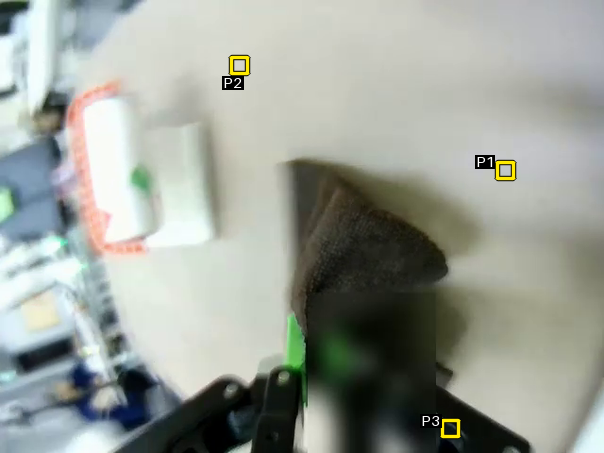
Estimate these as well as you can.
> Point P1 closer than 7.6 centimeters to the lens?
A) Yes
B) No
B) No
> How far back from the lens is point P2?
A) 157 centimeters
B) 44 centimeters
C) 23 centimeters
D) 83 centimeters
C) 23 centimeters
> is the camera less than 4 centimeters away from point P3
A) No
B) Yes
A) No
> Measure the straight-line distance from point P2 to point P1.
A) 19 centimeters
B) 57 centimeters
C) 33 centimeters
A) 19 centimeters
